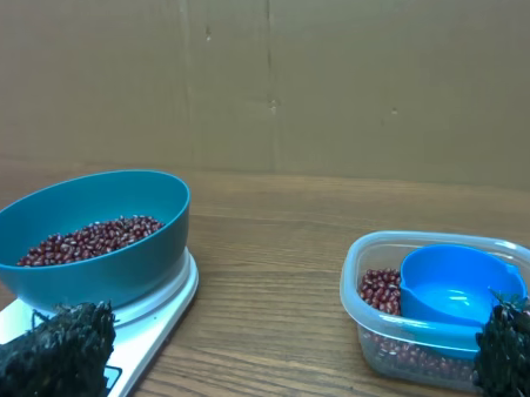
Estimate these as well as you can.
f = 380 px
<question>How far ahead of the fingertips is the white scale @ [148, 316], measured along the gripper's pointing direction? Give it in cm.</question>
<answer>Approximately 17.2 cm</answer>
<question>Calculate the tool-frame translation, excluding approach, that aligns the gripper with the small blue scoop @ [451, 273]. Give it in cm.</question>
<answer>12.3 cm right; 12.6 cm down</answer>
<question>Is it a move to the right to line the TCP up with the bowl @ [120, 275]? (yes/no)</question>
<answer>No</answer>
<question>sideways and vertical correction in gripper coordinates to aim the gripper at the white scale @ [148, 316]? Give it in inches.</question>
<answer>5.1 in left; 6.5 in down</answer>
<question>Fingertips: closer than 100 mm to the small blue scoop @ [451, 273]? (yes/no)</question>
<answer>No</answer>
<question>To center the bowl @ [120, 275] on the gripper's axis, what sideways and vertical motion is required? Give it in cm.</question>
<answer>13.6 cm left; 10.9 cm down</answer>
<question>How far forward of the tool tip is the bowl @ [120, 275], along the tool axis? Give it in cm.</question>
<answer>Approximately 15.7 cm</answer>
